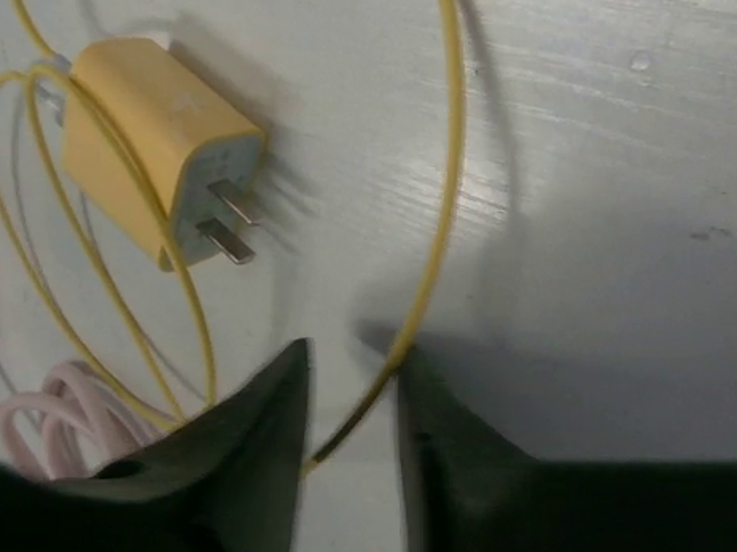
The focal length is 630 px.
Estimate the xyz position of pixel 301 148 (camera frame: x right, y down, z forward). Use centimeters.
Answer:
(-1.6, -3.0, 14.7)

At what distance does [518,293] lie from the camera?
4.95 inches

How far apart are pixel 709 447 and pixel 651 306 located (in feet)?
0.094

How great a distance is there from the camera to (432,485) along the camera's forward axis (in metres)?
0.065

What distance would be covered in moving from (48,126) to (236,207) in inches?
4.12

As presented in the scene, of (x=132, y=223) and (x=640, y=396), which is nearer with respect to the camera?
(x=640, y=396)

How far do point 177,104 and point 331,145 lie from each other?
0.117 ft

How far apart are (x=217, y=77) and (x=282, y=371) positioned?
80 millimetres

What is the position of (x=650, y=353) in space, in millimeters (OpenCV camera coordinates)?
(52, 14, 114)

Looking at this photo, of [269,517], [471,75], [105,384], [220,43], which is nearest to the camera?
[269,517]

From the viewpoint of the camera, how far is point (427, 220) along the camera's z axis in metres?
0.133

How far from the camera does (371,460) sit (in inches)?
6.67

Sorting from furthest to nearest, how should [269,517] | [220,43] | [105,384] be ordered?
1. [105,384]
2. [220,43]
3. [269,517]

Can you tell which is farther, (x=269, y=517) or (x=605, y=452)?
(x=605, y=452)

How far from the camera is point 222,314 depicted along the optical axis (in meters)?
0.188

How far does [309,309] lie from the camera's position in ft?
0.537

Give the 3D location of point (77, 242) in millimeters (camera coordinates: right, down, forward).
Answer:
(-105, -12, 226)

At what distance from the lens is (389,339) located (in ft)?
0.495

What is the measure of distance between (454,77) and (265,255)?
0.243ft

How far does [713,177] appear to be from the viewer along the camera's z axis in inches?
3.84

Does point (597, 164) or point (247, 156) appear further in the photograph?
point (247, 156)

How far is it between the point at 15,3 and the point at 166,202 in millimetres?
101

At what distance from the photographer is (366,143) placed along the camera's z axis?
0.135 metres
